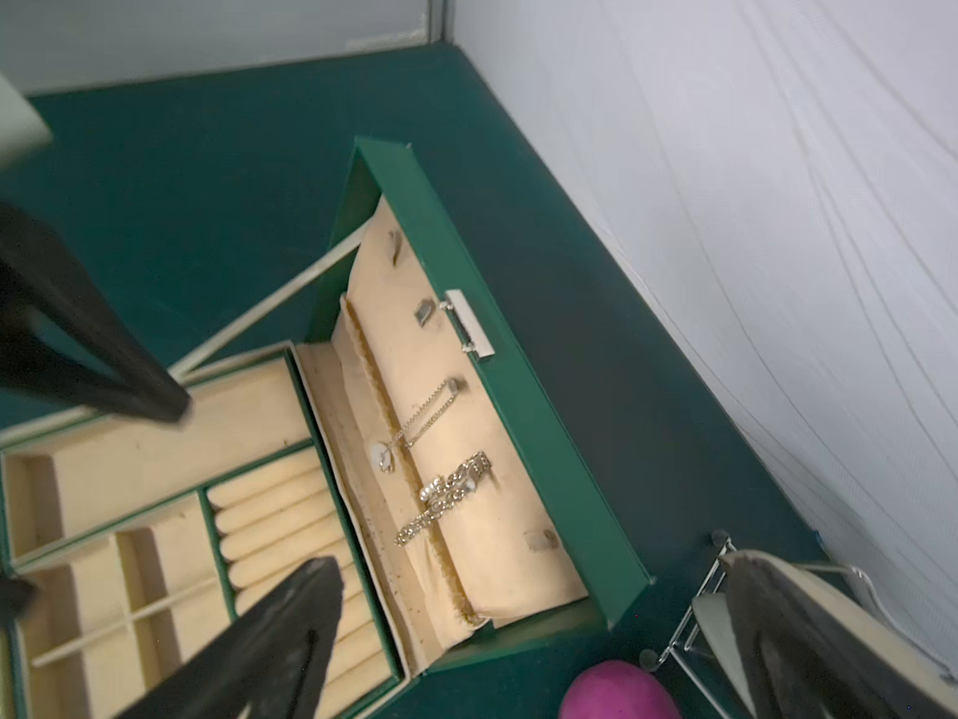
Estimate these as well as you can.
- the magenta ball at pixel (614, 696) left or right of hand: Right.
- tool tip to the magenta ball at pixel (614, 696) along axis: 8.4 cm.
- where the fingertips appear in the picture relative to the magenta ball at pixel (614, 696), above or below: Above.
